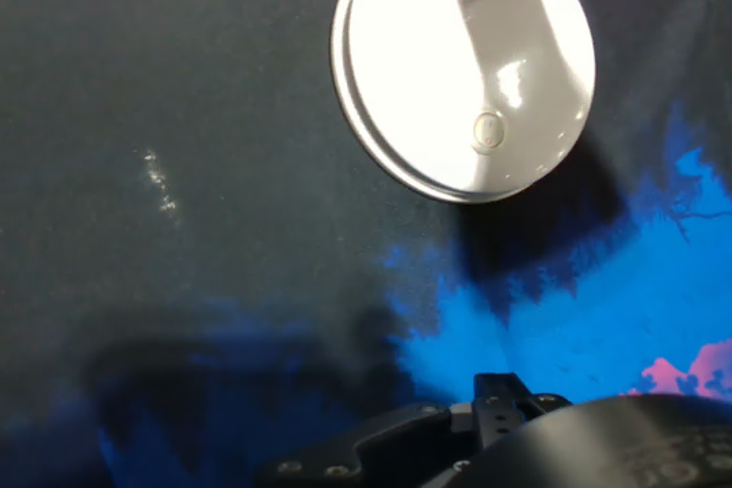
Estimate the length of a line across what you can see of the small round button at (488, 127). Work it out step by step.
True span ≈ 1.8 cm
Edge pixels: (488, 113), (488, 149)
Apparent span = 149 − 113 = 36 px
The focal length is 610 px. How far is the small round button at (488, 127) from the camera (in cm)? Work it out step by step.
Distance from the camera = focal length × true span ÷ apparent span = 610 × 1.8 ÷ 36 = 30.5 cm
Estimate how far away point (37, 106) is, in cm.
24.9
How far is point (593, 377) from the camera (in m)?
0.35
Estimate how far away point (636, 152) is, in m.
0.37
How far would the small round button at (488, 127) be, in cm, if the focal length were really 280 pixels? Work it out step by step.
Distance from the camera = focal length × true span ÷ apparent span = 280 × 1.8 ÷ 36 = 14.0 cm
